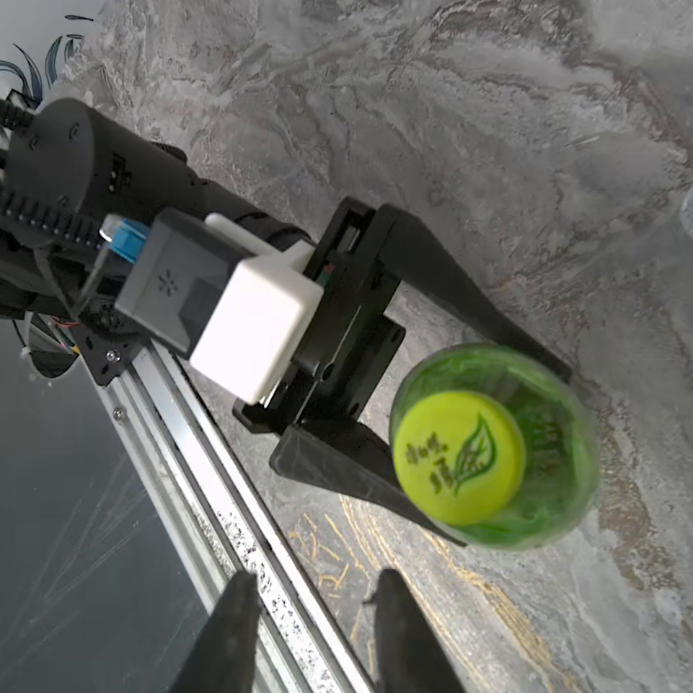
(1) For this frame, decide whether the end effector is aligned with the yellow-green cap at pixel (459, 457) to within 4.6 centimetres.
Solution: Yes
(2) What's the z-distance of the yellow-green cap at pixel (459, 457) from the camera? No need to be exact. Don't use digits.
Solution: Eleven centimetres
